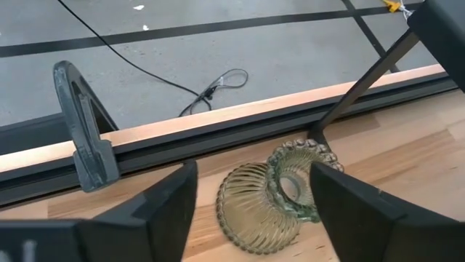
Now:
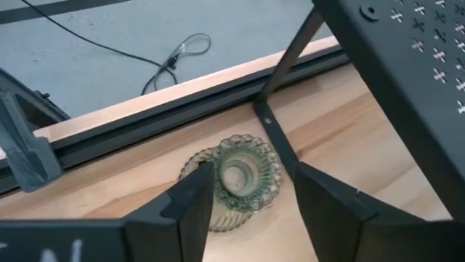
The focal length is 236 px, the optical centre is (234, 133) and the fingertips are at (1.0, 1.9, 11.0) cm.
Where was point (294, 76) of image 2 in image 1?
[355, 109]
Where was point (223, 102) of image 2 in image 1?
[279, 128]
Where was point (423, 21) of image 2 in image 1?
out of view
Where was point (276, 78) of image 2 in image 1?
[340, 107]
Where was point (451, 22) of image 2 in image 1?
out of view
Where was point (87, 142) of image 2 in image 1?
[142, 151]
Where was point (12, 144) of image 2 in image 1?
[84, 142]
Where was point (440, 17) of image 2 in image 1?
out of view
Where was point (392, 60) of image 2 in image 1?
out of view
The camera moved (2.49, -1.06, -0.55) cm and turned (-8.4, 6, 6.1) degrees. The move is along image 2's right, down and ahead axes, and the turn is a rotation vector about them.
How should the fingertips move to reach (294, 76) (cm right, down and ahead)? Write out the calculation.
In image 1: (355, 109)
Lens distortion: small
Without the rotation = (355, 109) rotated by (8.4, -6, -6.1) degrees = (323, 64)
Disparity in x = 323 - 294 = 29 px
Pixels from centre = 323 - 234 = 89 px
Depth = (focal length * move right - pixels from centre * move ahead) / disparity = (236 * 2.49 - 89 * (-0.55)) / 29 = (587.64 - (-48.95)) / 29 = 636.59 / 29 = 22.0 cm
Right of the camera = (x - centre x) * depth / focal length = (294 - 234) * 22.0 / 236 = 5.6 cm
Down from the camera = (y - centre y) * depth / focal length = (76 - 133) * 22.0 / 236 = -5.3 cm
Offset = (right, down, depth) - fingertips = (5.6, -5.3, 22.0) - (1.0, 1.9, 11.0) = (4.6, -7.2, 11.0) cm
If I closed now, would that point be between the fingertips? no
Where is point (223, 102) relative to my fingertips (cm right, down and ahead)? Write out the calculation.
In image 1: (279, 128)
Lens distortion: small
Without the rotation = (279, 128) rotated by (8.4, -6, -6.1) degrees = (252, 90)
Disparity in x = 252 - 223 = 29 px
Pixels from centre = 252 - 234 = 18 px
Depth = (focal length * move right - pixels from centre * move ahead) / disparity = (236 * 2.49 - 18 * (-0.55)) / 29 = (587.64 - (-9.9)) / 29 = 597.54 / 29 = 20.6 cm
Right of the camera = (x - centre x) * depth / focal length = (223 - 234) * 20.6 / 236 = -1.0 cm
Down from the camera = (y - centre y) * depth / focal length = (102 - 133) * 20.6 / 236 = -2.7 cm
Offset = (right, down, depth) - fingertips = (-1.0, -2.7, 20.6) - (1.0, 1.9, 11.0) = (-2.0, -4.6, 9.6) cm
If I closed now, would that point be between the fingertips? no
